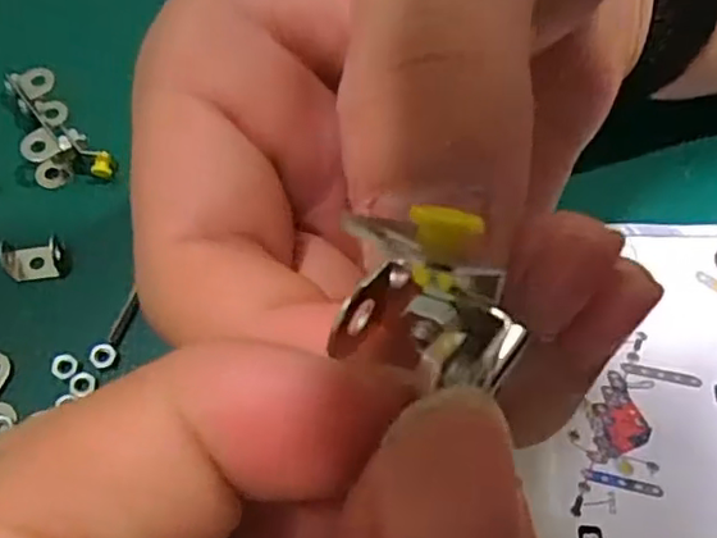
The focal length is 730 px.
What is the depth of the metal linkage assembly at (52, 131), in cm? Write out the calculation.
Endpoints: (26, 71), (107, 182)
True span ~ 4.1 cm
Span in the image = sqrt((107 - 26)**2 + (182 - 71)**2) = 137 px
Distance from the camera = focal length * true span / span in the image = 730 * 4.1 / 137 = 21.8 cm
